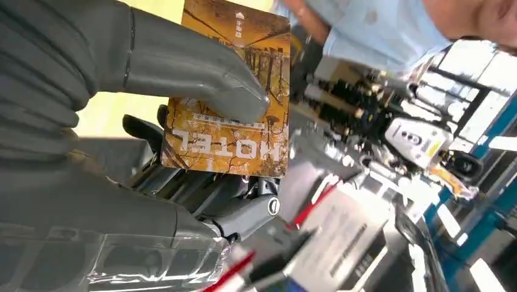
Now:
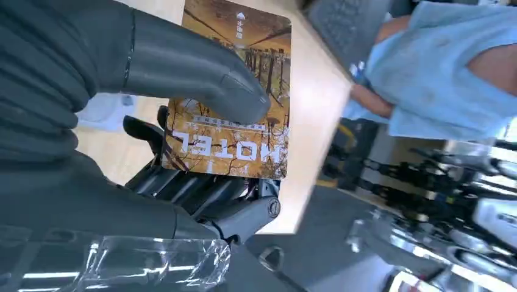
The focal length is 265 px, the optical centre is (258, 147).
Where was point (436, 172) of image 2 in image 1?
[367, 92]
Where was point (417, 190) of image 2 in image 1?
[347, 106]
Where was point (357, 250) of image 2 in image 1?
[293, 156]
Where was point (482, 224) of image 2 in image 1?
[389, 139]
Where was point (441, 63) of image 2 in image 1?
out of view
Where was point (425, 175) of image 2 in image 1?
[357, 95]
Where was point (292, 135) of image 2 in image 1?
hidden
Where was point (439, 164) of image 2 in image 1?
[371, 85]
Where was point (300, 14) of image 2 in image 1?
out of view
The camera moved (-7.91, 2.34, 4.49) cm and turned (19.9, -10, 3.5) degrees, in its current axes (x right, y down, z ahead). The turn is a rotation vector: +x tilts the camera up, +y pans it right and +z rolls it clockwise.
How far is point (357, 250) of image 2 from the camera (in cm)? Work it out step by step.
In image 1: (293, 156)
Lens distortion: small
Without the rotation = (293, 156) rotated by (-19.9, 10, -3.5) degrees = (350, 252)
Parallax in x = 350 - 357 = -7 px, too small to triangulate
Estimated depth ≈ 346.1 cm
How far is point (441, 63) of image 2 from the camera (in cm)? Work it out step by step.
In image 1: out of view, so can't triangulate
Estimated depth ≈ 79.1 cm
